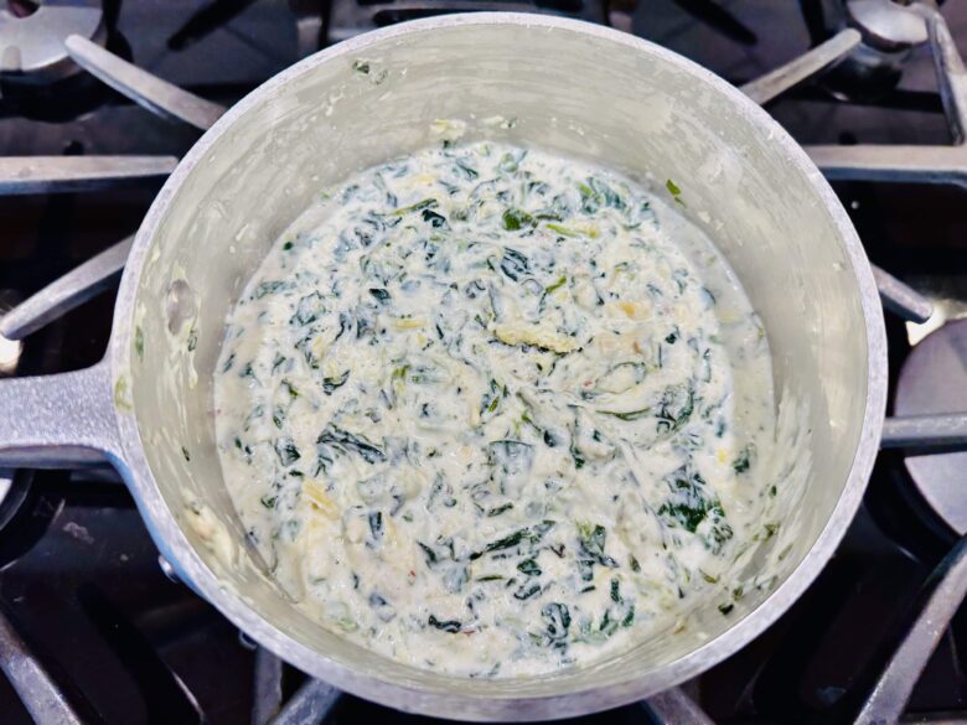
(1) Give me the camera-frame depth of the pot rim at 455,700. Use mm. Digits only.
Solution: 314
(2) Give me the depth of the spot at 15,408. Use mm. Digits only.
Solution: 329
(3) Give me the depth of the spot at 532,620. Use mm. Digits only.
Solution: 364
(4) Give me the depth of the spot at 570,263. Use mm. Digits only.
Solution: 420
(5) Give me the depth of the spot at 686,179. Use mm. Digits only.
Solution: 423
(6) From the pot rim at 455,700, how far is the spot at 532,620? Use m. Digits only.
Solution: 0.056
